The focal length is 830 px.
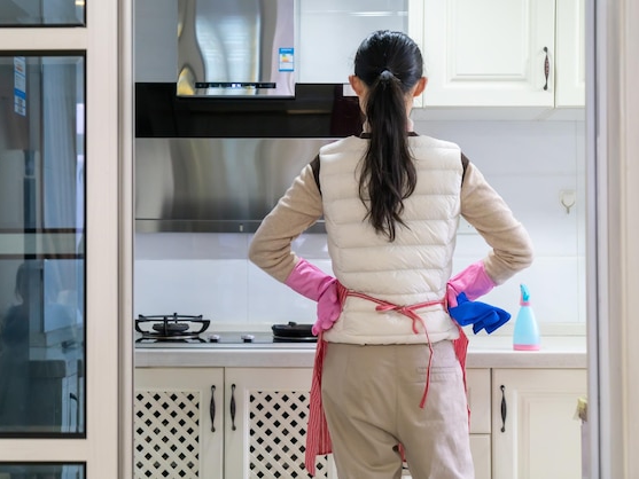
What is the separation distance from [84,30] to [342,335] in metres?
0.78

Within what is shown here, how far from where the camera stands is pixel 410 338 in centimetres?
166

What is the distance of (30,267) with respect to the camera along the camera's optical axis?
1.36m

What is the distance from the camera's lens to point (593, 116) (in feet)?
4.16

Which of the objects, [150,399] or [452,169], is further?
[150,399]

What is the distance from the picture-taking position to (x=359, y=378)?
168 cm

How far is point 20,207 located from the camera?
135cm

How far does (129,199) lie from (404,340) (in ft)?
2.09

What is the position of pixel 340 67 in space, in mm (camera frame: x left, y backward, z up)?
(-71, -2857, 597)

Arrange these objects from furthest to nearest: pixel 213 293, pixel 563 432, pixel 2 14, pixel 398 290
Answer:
pixel 213 293, pixel 563 432, pixel 398 290, pixel 2 14

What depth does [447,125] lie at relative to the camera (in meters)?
3.09

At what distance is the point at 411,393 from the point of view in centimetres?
167

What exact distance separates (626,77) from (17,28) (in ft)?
3.07

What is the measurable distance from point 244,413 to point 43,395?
50.5 inches

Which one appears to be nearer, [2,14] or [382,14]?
[2,14]

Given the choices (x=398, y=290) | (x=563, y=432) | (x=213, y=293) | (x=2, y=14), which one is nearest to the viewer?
(x=2, y=14)

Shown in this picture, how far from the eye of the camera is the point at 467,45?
2754 mm

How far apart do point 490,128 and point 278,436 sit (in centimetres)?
138

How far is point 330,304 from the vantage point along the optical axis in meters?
1.75

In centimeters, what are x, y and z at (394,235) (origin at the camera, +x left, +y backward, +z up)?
(-15, -165, 1)

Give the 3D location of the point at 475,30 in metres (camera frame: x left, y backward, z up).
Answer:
(-0.52, -2.75, 0.70)

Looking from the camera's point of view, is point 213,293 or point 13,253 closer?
point 13,253

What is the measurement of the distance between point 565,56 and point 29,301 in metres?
2.01
